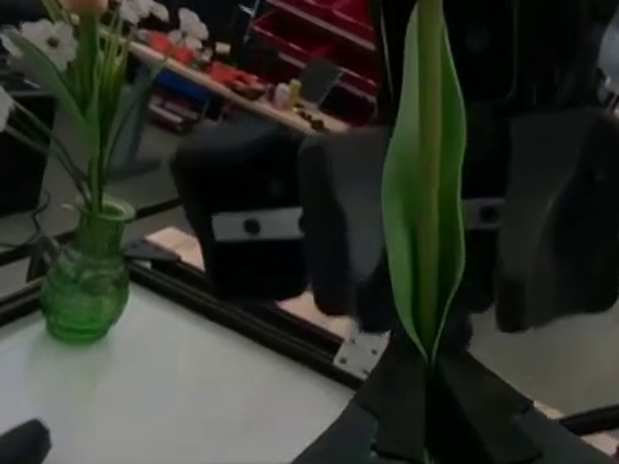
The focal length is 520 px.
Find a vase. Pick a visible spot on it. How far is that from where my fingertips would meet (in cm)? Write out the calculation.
Where the fingertips would meet: pixel (432, 367), depth ≈ 11.0 cm
Vase: pixel (83, 293), depth ≈ 46.1 cm
Ahead = object depth − fingertip depth = 46.1 − 11.0 = 35.1 cm
Right of the fingertips ≈ -27.9 cm
Down from the fingertips ≈ -0.4 cm
Total distance = √(ahead² + right² + down²) = √(35.1² + (-27.9)² + (-0.4)²) = 44.8 cm
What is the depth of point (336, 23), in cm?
386.6
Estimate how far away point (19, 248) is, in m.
2.05
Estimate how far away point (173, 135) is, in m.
4.23
